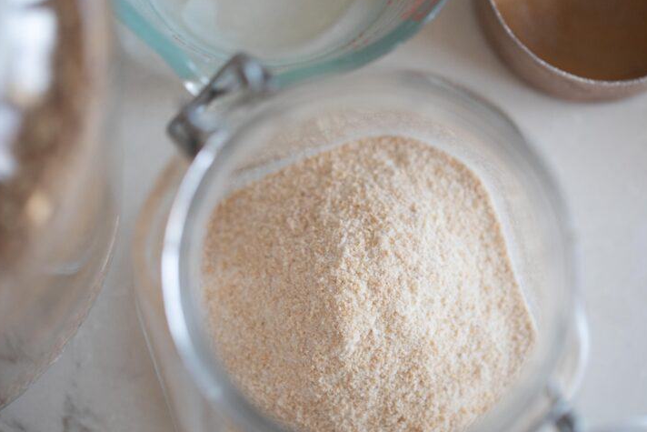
Question: Can you tell if the metal bail closure at (217,87) is more than 16 centimeters away from the camera? Yes or no?
Answer: Yes

Question: If I'm looking through this camera, how far away is the flour in jar at (366,296)? Roughly is fine.
Answer: 33 centimeters

Question: Please determine how far apart the flour in jar at (366,296) and the metal bail closure at (217,87) are. Roughly is fine.
Answer: 7 centimeters

Question: If you measured straight from the point at (160,1) to the point at (251,333) with a ruler, what would you get? Roughly is fine.
Answer: 10 centimeters

Question: The point at (413,425) is how far from the camera? Roughly is fine.
Answer: 33 centimeters

Question: depth of the point at (160,1)
Roughly is fine.
Answer: 37 centimeters

Question: The point at (413,425) from the point at (287,42), distance? Roughly is fine.
Answer: 12 centimeters

